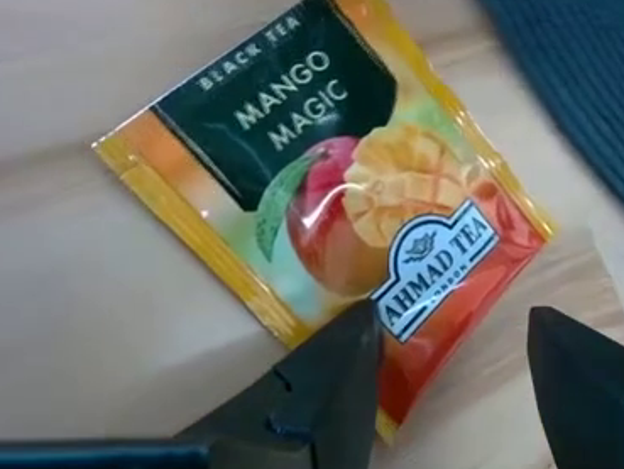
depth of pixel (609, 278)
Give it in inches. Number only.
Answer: 5.2
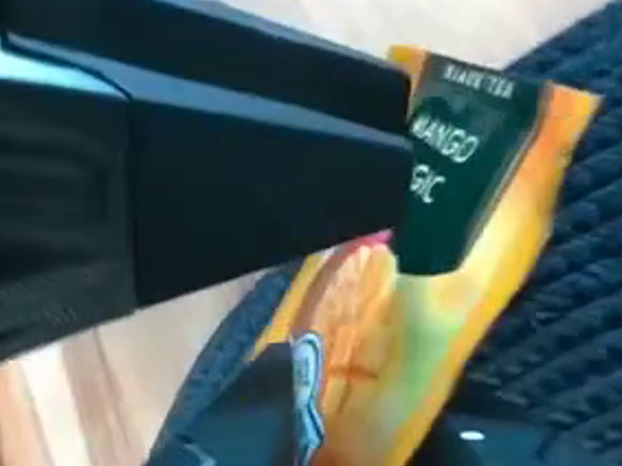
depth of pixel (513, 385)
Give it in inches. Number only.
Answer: 4.3
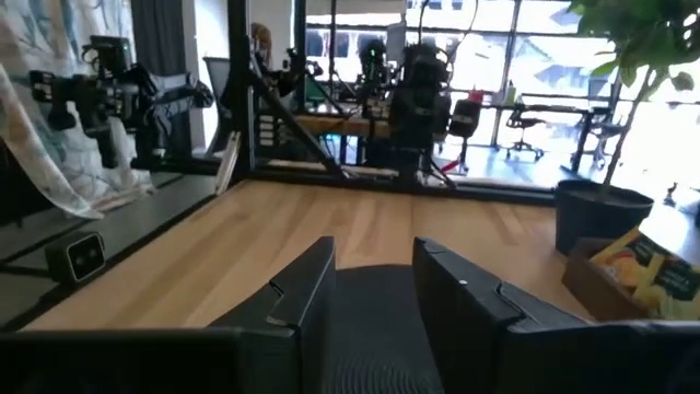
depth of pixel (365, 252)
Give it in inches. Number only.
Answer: 20.0
